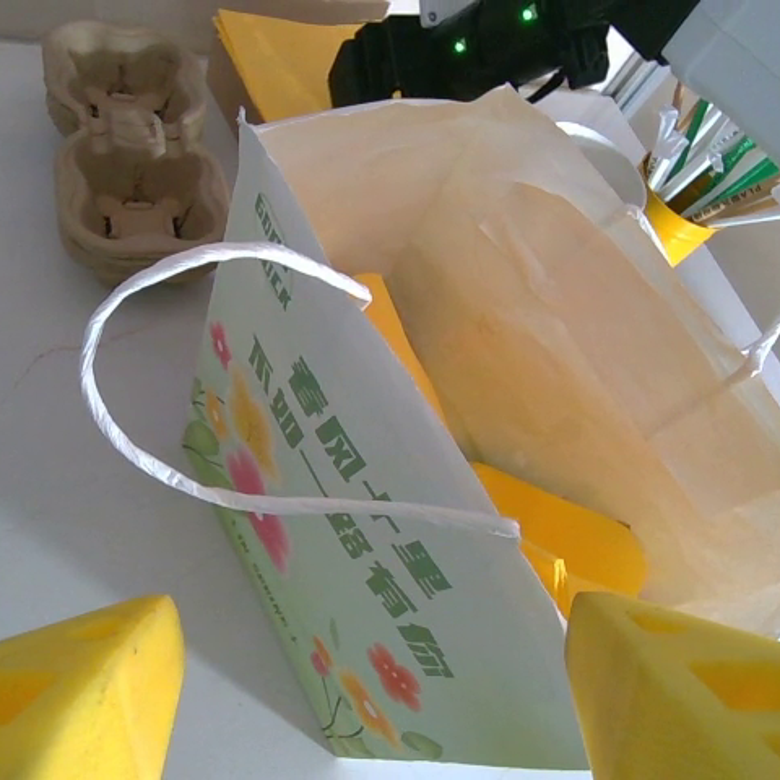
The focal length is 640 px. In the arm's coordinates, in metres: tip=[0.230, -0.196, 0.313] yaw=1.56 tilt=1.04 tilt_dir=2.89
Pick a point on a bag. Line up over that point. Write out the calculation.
Bag: at (584, 377)
Spot straight below the gripper: (165, 734)
Gap right in the picture ≈ 0.136 m
Gap up in the picture ≈ 0.127 m
Picture right, in the arm's axes = (cos(yaw), sin(yaw)) = (cos(1.56), sin(1.56)) = (0.011, 1.000)
Picture up, in the arm's axes = (-sin(yaw), cos(yaw)) = (-1.000, 0.011)
Move = gap right * picture right + gap up * picture up = 0.136 * (0.011, 1.000) + 0.127 * (-1.000, 0.011) = (-0.126, 0.137) m
New position = tip + move = (0.230, -0.196) + (-0.126, 0.137) = (0.104, -0.059) m
Distance to move = sqrt((-0.126)^2 + 0.137^2) = 0.186 m
Lined up to begin with (within 0.02 m)? 0.186 >= 0.02, so no
